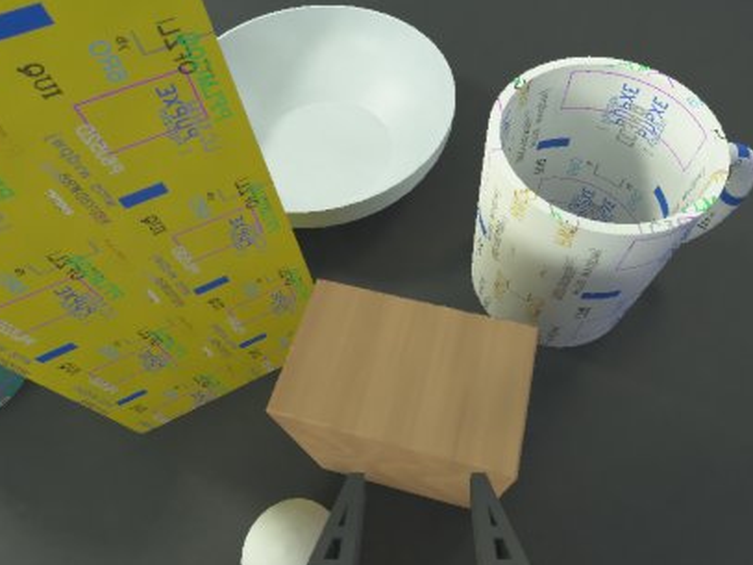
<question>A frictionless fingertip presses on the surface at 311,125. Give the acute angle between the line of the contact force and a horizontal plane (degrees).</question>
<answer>~90°.</answer>
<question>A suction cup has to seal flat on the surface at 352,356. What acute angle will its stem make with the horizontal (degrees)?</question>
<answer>~90°.</answer>
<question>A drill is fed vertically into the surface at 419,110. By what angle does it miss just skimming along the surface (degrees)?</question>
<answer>~50°.</answer>
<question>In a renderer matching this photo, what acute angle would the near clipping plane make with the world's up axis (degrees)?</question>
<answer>~62°.</answer>
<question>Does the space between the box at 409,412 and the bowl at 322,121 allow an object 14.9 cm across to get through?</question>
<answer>Nope.</answer>
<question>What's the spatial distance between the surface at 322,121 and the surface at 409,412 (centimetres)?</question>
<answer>~24.9 cm.</answer>
